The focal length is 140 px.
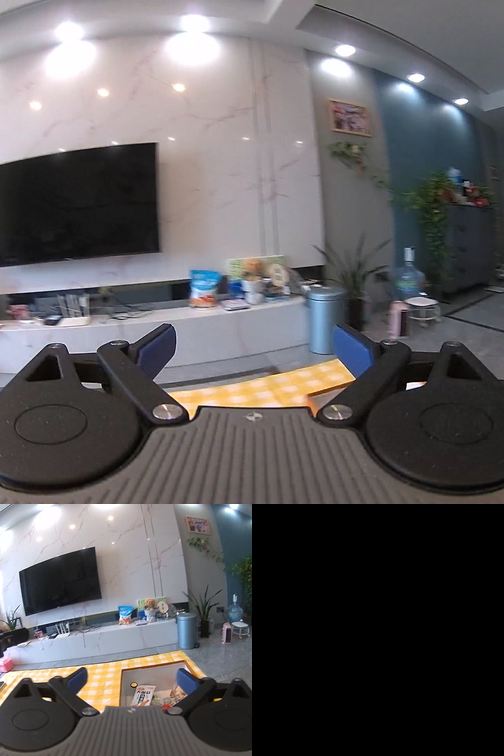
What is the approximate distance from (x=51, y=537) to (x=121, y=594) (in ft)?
4.411

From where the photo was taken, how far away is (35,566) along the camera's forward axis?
155.8 centimetres

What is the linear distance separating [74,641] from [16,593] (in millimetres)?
1262

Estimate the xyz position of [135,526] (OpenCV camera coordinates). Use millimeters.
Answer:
(111, -1376, 1572)

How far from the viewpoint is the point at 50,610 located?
181.0 cm

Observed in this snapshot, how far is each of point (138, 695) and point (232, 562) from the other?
2453mm

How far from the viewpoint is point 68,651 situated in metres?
1.698

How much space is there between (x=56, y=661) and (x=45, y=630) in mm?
527

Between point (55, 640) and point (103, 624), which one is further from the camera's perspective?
point (103, 624)

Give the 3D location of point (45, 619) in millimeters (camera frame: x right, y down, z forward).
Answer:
(-1157, -157, 1841)

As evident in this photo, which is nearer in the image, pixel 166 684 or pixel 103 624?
pixel 166 684

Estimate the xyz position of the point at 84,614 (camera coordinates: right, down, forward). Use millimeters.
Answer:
(-553, -207, 1859)

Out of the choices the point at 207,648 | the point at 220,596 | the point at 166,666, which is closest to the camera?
the point at 166,666

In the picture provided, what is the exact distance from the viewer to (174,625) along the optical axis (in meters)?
1.678

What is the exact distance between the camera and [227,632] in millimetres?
1428

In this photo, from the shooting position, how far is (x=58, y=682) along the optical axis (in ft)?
0.261

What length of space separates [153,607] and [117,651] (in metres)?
0.700

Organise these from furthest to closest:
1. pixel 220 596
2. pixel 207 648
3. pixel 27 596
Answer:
pixel 220 596, pixel 27 596, pixel 207 648

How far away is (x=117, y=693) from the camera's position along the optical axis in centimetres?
48.9

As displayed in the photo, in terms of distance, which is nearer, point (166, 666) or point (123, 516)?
point (166, 666)

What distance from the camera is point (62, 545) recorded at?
1.582 meters

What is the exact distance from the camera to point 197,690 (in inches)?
2.74

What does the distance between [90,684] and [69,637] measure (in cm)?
122.7
